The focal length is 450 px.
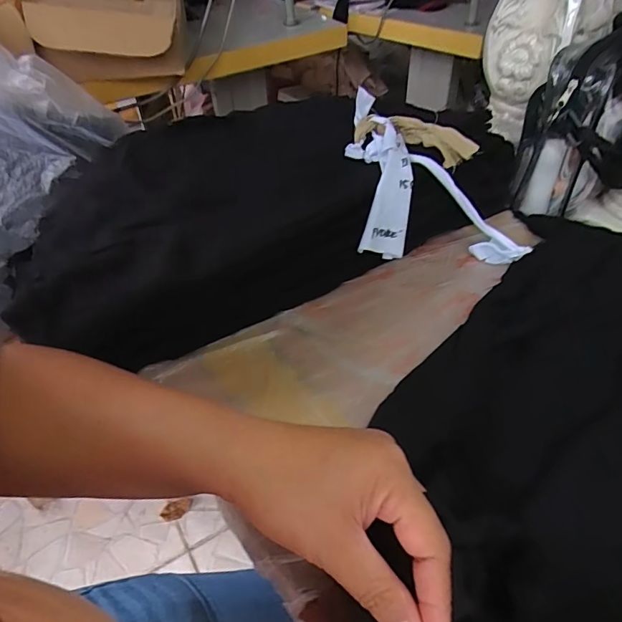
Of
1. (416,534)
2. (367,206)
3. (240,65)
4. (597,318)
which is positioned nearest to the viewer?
(416,534)

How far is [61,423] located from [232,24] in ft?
2.600

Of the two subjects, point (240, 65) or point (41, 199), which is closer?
point (41, 199)

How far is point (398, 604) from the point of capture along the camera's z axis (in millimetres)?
188

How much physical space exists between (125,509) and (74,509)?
11.5cm

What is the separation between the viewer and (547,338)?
0.398 meters

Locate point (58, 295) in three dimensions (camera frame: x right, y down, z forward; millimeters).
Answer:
(-196, -12, 345)

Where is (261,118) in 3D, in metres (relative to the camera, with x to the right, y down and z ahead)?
(-0.066, -0.256, 0.592)

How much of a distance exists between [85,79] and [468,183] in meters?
0.584

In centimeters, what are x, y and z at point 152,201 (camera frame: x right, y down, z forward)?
(-16.5, -11.5, 46.4)

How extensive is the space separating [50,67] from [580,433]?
0.709m

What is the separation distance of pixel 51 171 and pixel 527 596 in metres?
0.691

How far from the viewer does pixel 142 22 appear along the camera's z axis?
23.12 inches

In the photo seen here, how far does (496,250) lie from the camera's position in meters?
0.502

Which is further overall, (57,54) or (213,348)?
(57,54)

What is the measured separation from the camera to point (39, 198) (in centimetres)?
61.9

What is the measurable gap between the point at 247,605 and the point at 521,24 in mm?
715

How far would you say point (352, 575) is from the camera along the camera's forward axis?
0.190 m

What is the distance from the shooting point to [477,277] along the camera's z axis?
0.492 m

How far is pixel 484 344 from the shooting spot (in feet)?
1.327

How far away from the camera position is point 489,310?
17.04 inches

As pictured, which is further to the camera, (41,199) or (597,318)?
(41,199)

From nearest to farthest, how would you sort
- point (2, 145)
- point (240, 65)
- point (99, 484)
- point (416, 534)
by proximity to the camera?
point (416, 534)
point (99, 484)
point (2, 145)
point (240, 65)
